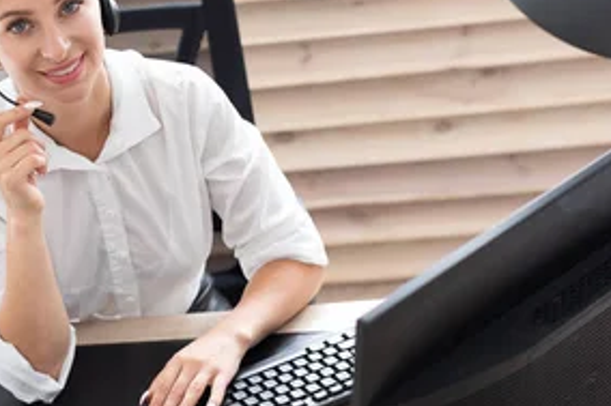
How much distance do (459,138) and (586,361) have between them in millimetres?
1491

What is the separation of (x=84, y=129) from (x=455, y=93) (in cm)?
102

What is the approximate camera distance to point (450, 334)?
99 cm

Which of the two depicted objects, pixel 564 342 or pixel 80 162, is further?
pixel 80 162

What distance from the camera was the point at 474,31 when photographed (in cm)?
246

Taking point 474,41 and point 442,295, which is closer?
point 442,295

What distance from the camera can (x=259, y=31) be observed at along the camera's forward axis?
2445 millimetres

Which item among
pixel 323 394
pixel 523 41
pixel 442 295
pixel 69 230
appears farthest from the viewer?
pixel 523 41

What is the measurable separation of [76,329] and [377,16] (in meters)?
1.05

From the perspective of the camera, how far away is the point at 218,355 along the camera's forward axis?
145cm

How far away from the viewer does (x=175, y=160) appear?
5.54ft

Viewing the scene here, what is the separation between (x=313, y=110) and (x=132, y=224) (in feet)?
2.90

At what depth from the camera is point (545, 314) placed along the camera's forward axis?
1.03 meters

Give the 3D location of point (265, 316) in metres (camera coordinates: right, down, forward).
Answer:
(-0.05, 0.13, 1.54)

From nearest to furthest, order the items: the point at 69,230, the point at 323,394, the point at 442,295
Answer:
the point at 442,295, the point at 323,394, the point at 69,230

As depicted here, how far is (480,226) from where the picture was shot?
2.62 meters

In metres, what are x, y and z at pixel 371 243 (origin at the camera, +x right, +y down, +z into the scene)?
(0.13, 0.08, 2.67)

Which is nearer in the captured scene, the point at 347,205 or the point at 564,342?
the point at 564,342

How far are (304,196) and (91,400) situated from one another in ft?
3.91

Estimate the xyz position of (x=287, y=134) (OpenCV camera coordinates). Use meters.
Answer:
(-0.04, -0.13, 2.55)

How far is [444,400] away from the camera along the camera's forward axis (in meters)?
0.97

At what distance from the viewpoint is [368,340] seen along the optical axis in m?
0.90

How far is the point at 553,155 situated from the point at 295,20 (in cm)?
57
